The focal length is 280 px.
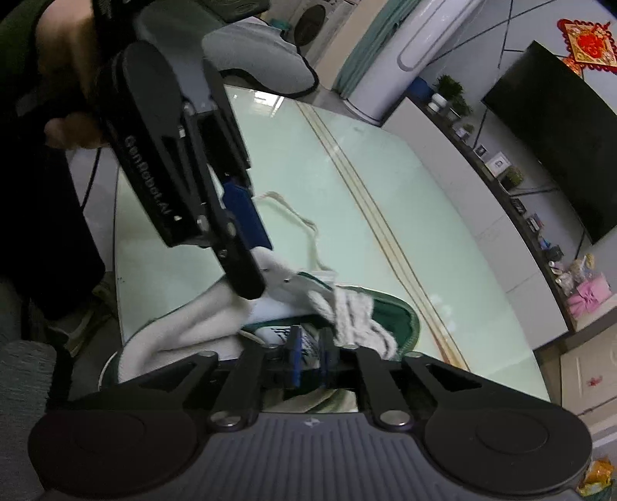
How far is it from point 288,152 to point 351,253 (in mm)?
185

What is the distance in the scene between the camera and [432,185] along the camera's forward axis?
0.64 m

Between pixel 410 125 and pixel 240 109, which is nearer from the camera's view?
pixel 240 109

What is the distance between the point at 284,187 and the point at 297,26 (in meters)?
3.01

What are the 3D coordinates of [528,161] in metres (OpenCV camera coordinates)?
(1.527, -0.738, 1.495)

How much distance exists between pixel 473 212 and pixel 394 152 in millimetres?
1298

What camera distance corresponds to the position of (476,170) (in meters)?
1.56

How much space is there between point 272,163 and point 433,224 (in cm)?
33.2

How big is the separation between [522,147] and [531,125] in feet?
0.65

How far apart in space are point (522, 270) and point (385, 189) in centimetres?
147.8

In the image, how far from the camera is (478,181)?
154.9 centimetres

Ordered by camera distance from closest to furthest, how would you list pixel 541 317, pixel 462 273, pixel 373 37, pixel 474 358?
1. pixel 474 358
2. pixel 462 273
3. pixel 541 317
4. pixel 373 37

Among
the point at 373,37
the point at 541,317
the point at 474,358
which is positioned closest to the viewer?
the point at 474,358

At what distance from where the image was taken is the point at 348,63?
6.330 feet

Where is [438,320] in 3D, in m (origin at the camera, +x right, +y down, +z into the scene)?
(0.182, 0.076, 0.377)

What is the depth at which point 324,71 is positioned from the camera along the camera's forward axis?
2.11 m

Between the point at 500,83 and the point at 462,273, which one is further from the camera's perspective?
the point at 500,83

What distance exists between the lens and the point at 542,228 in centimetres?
151.0

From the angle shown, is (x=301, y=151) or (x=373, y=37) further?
(x=373, y=37)

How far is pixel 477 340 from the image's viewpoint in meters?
0.41

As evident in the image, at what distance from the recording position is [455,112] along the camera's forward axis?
1788mm

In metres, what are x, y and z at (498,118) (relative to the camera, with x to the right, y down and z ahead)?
(1.380, -1.092, 1.581)

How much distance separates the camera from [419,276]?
1.328ft
